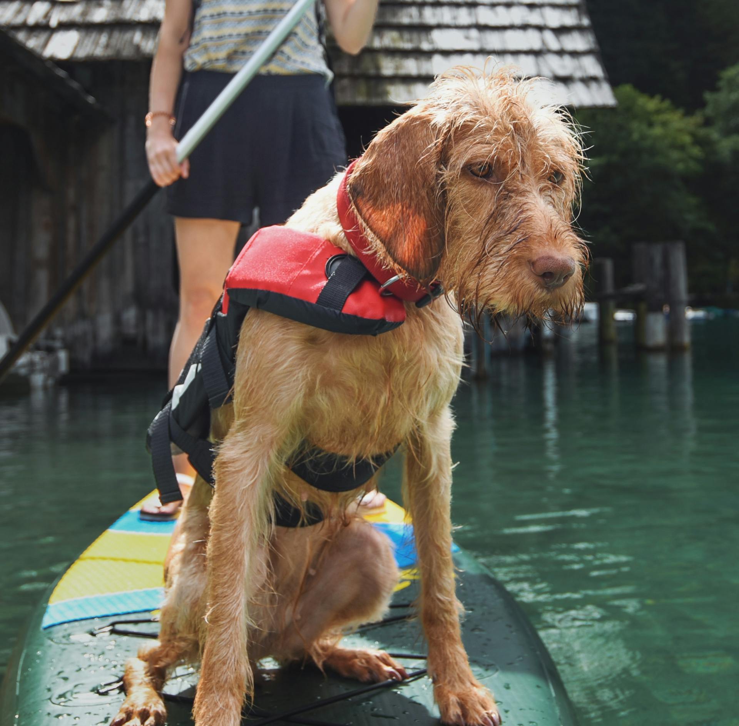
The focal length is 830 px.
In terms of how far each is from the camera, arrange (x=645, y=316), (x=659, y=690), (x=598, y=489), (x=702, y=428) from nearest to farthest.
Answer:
(x=659, y=690) < (x=598, y=489) < (x=702, y=428) < (x=645, y=316)

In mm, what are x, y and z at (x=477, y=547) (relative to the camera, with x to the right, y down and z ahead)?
(449, 772, 3465)

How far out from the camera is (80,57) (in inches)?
316

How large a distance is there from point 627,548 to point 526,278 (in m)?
2.37

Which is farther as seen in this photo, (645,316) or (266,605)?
(645,316)

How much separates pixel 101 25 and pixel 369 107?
10.2 feet

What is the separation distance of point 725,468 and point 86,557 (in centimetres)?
374

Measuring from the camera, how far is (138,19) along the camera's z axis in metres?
8.28

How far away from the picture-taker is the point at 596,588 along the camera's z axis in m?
2.94

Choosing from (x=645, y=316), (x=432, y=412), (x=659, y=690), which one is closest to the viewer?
(x=432, y=412)

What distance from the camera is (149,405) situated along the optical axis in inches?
298

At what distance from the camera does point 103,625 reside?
6.90ft

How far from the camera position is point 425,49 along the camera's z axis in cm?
840

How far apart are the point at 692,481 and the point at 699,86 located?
36.9m

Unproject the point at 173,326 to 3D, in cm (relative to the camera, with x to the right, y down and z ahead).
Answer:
(-235, -44, 994)

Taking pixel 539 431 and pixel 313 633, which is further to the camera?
pixel 539 431

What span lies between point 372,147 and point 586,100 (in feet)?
24.1

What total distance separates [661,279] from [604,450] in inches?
340

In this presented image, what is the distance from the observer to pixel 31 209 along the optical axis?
983 centimetres

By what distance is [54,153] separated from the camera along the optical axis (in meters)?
9.59

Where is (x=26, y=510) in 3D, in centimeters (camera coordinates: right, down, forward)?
(-170, 73, 412)

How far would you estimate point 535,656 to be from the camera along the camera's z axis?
75.4 inches

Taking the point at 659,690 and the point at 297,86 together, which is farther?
the point at 297,86
